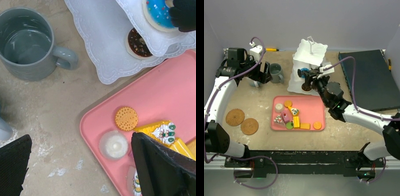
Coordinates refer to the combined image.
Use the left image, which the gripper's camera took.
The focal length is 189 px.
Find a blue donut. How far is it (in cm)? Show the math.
Position in the image: (157, 13)
Edges: (146, 18), (168, 11)
Apparent size = √((168 − 146)² + (18 − 11)²) = 23 px
Actual size ≈ 2.8 cm
Distance from the camera = focal length × actual size / apparent size = 189 × 2.8 / 23 = 23.0 cm
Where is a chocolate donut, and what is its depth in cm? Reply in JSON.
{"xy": [138, 42], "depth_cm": 36.2}
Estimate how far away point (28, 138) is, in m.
0.14
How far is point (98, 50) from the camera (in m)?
0.37
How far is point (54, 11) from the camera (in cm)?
36.7
